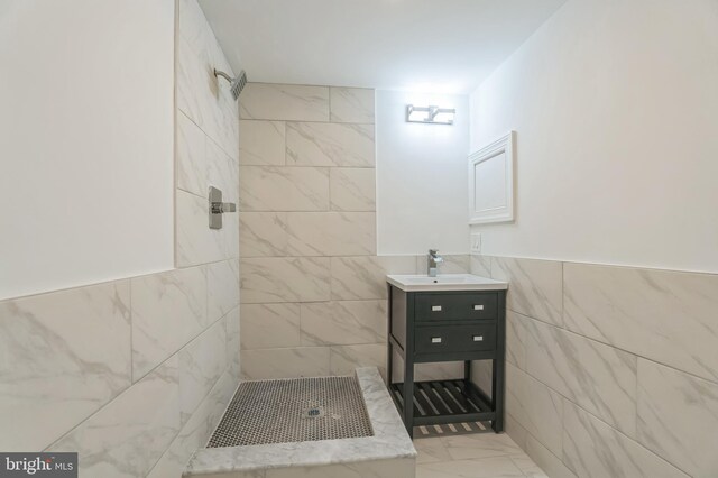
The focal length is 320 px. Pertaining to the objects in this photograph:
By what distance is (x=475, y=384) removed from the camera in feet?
7.32

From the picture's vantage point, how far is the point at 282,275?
220 centimetres

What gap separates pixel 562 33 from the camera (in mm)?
1477

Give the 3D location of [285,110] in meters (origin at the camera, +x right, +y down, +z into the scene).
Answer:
(-0.51, -0.89, 2.21)

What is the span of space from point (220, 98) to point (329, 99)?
758 mm

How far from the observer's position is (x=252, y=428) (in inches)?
63.6

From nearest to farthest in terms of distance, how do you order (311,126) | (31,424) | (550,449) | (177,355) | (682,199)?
(31,424), (682,199), (177,355), (550,449), (311,126)

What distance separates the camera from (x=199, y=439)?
1.40 m

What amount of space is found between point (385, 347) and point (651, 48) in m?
2.02

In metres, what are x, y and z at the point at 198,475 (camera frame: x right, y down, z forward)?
(-0.63, 0.92, 1.25)

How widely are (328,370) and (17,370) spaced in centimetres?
185

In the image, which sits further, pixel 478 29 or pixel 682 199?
pixel 478 29

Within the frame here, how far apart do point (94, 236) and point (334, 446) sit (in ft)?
4.01

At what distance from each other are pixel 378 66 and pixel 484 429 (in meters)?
2.29

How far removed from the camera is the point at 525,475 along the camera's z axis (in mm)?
1525

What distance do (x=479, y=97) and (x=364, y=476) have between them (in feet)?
7.61

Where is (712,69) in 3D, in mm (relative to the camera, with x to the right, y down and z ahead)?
(997, -479, 901)

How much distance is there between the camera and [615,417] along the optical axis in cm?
117

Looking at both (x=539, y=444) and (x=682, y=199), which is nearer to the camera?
(x=682, y=199)

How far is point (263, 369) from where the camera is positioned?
7.18ft

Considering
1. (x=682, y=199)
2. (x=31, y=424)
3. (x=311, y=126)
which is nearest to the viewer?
(x=31, y=424)

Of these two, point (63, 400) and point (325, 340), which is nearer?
point (63, 400)

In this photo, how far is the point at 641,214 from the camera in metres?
1.10
